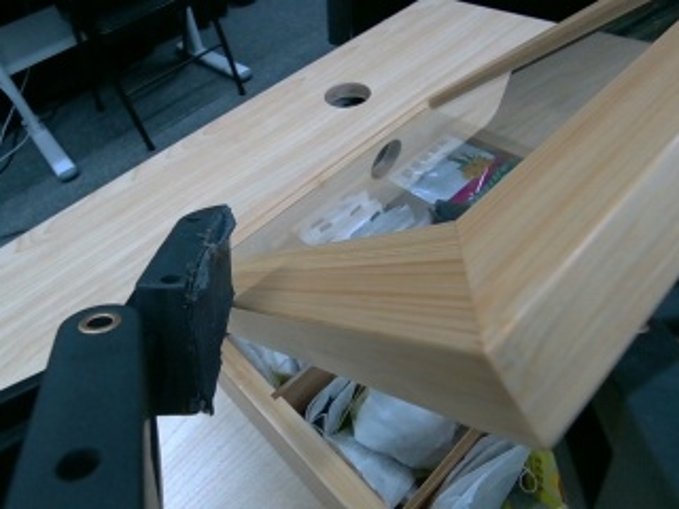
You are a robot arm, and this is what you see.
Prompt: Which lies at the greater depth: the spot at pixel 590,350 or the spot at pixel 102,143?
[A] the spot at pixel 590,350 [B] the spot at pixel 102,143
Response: [B] the spot at pixel 102,143

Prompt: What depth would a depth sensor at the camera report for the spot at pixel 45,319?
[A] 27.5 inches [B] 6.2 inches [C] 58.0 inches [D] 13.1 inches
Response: [D] 13.1 inches

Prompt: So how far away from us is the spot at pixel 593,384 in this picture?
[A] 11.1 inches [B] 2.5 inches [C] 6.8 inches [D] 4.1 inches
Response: [B] 2.5 inches

